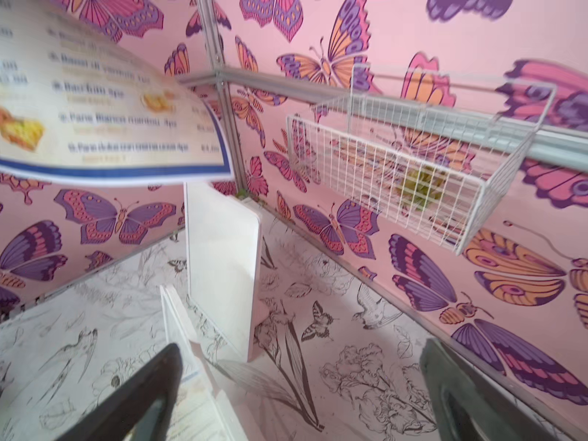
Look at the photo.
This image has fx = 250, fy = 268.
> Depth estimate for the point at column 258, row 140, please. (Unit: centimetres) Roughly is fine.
80
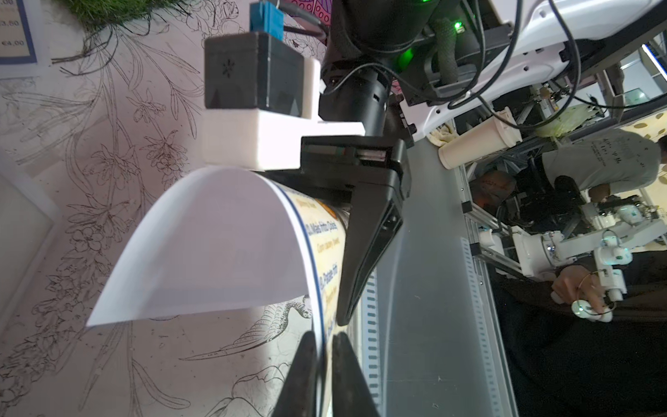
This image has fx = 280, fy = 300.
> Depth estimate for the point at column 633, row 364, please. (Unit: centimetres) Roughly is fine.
69
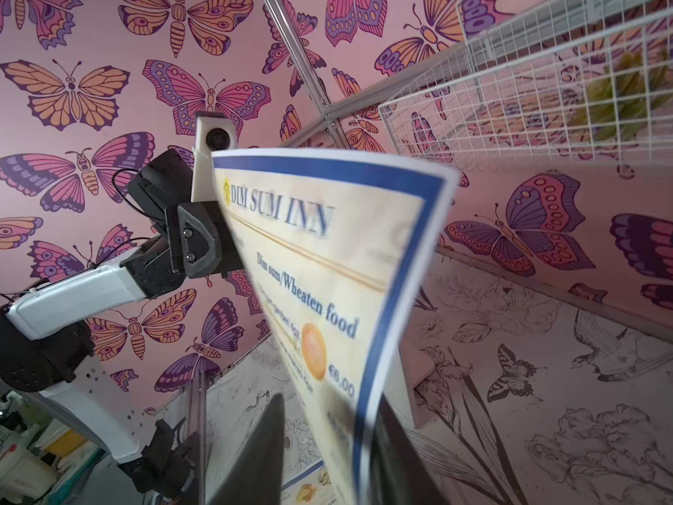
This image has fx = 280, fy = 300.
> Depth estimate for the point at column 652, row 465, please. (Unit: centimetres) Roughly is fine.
32
